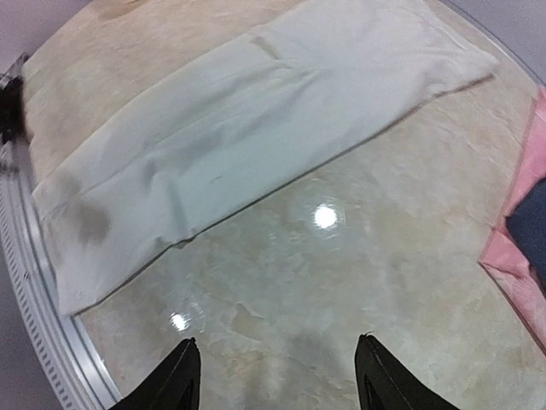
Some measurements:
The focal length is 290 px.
Would the white cloth at (313, 81) be too far away for the gripper fingertips to reach if they can move at most 700 millimeters in a straight line? Answer: no
Which direction, right or left, would a robot push the pink garment at (503, 260) to get it to the white cloth at (313, 81)? Answer: left
For reaching the pink garment at (503, 260), does the white cloth at (313, 81) go up or down in the picture? Answer: down
